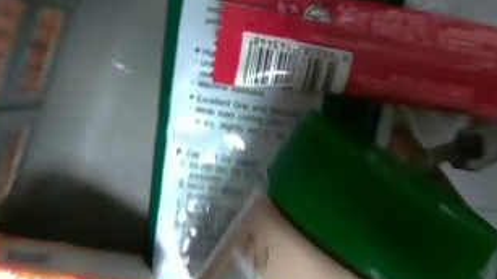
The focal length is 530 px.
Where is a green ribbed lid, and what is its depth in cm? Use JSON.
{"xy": [381, 216], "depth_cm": 12.2}
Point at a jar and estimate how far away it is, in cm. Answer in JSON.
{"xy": [352, 253], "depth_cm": 12.2}
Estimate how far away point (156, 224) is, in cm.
18.4
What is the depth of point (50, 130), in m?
0.172
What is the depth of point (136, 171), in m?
0.182
